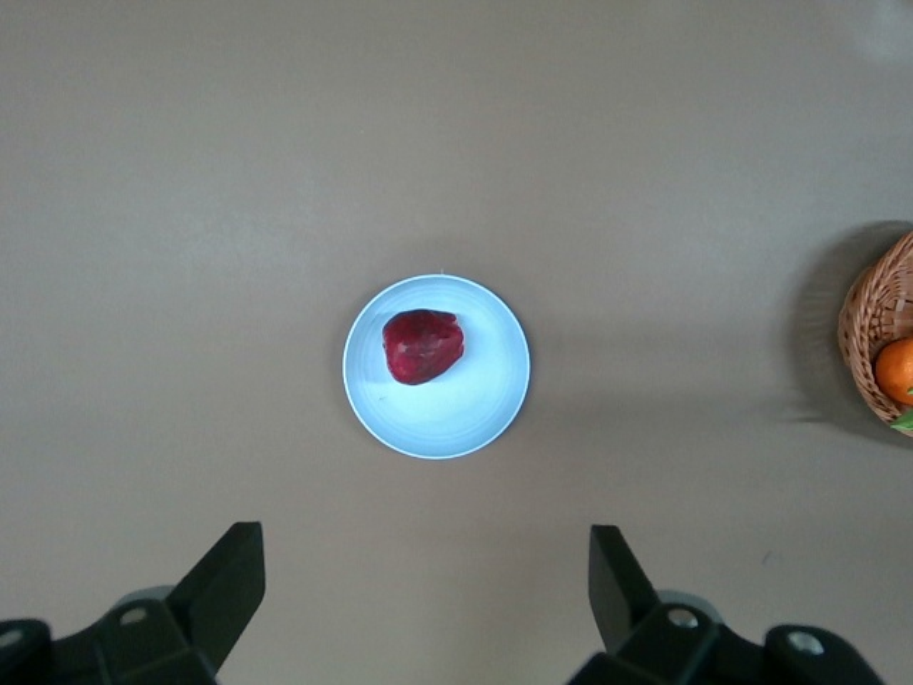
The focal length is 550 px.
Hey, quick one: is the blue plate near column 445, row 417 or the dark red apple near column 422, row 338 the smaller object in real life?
the dark red apple

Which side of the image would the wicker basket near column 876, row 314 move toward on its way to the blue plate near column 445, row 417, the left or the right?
left

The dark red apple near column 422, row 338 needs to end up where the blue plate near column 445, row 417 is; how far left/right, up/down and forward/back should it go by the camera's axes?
right 2.0 cm, down 8.6 cm, forward 8.1 cm

